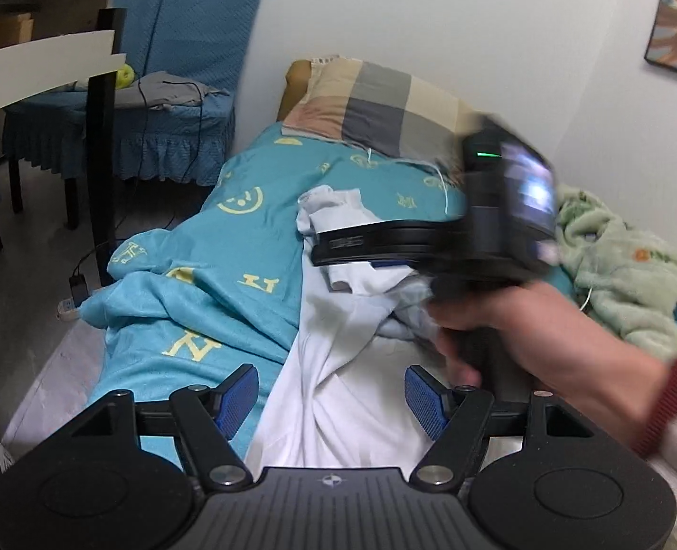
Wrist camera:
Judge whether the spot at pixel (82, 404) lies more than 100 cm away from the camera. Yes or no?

no

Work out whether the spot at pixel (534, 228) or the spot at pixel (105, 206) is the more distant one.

the spot at pixel (105, 206)

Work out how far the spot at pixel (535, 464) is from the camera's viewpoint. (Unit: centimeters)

5.6 cm

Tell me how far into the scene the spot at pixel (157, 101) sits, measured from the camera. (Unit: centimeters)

76.1 cm

